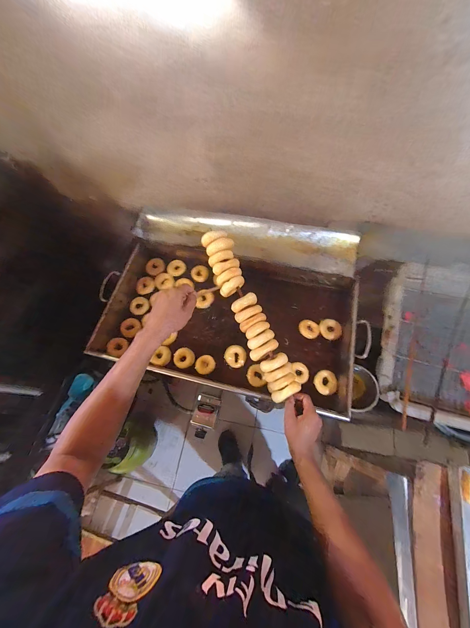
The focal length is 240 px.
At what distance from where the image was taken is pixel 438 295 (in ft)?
2.718

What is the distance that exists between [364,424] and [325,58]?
5.287ft

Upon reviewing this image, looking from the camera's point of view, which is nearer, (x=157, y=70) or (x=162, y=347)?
(x=157, y=70)

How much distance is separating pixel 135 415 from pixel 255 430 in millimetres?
745

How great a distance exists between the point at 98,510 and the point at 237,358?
1.299 metres

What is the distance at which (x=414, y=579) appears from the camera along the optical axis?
620 mm

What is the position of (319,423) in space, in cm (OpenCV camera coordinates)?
(19.4, 25.0, 54.7)

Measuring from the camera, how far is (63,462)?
1.243 ft

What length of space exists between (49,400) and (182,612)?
2.619ft

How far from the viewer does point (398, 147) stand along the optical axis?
0.569 m

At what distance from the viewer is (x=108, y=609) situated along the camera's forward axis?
208mm

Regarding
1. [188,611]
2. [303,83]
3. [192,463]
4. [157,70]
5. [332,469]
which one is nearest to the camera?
[188,611]

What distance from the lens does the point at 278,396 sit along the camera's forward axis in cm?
58.9

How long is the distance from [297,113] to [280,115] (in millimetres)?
39

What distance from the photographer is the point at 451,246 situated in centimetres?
79.0

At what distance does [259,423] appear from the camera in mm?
1448

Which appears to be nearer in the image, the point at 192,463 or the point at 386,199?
the point at 386,199

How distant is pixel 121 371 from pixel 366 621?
53.1cm

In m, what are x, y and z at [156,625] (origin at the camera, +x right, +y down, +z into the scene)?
(-0.134, 0.531, 0.406)

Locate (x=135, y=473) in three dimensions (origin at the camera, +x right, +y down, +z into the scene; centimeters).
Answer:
(-57.3, 91.6, 136.7)

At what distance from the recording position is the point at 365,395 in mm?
1113

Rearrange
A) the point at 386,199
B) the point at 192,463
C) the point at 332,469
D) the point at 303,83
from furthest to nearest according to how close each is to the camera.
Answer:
the point at 192,463
the point at 332,469
the point at 386,199
the point at 303,83
